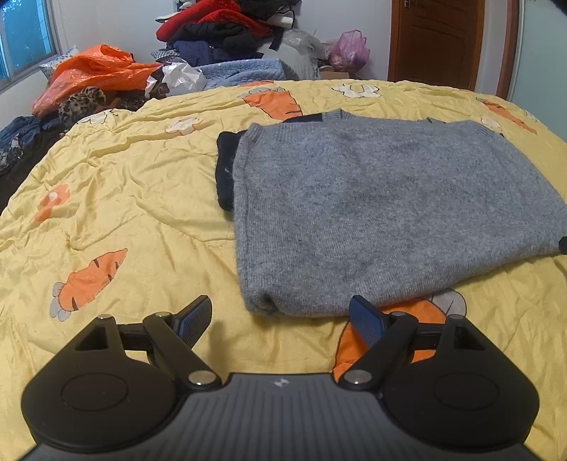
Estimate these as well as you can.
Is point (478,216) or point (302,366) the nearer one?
Point (302,366).

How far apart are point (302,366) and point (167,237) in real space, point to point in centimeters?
15.8 cm.

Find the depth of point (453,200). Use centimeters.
22.0 cm.

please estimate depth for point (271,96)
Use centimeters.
44.9 cm.

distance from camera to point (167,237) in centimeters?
22.2 cm.

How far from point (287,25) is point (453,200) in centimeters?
178.1 cm.

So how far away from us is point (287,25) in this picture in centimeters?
135.4 cm.

